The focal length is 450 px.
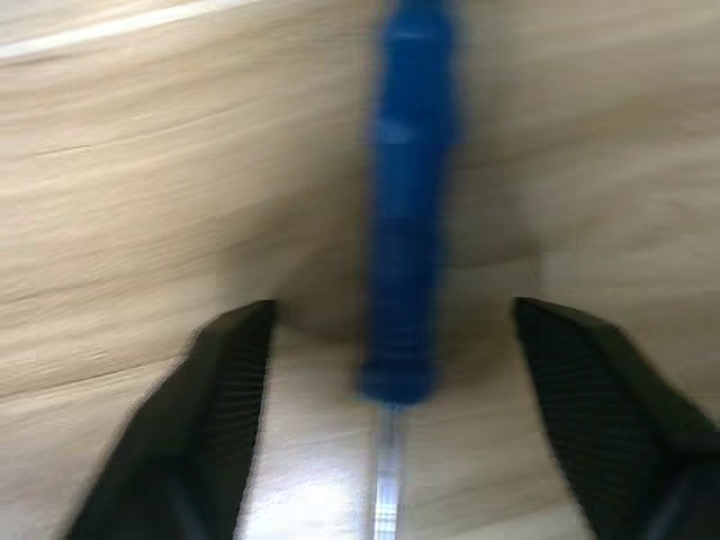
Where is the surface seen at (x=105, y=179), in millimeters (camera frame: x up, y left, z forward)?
(21, 59, 101)

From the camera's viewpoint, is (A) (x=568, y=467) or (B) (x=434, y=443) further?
(B) (x=434, y=443)

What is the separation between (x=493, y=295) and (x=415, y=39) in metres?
0.057

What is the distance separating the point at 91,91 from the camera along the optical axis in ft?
0.330

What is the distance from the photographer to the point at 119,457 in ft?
0.193

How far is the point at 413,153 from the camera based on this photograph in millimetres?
89

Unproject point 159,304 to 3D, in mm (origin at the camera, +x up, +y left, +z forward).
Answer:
(-7, 47, 103)

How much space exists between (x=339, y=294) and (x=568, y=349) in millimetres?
48

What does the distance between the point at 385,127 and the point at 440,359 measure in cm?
5.2

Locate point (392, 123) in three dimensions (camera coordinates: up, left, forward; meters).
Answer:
(0.030, -0.006, 0.089)

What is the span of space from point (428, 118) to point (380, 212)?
0.021 m

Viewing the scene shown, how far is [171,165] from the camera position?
0.333 ft

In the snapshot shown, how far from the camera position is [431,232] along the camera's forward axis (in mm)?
92

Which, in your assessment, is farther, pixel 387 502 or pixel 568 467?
pixel 387 502

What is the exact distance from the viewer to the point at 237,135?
0.331 ft

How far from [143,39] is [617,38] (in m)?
0.108

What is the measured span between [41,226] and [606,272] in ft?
0.433

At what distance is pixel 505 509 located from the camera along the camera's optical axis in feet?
0.330

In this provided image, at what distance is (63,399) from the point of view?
10.4 centimetres

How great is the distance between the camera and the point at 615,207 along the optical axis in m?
0.103
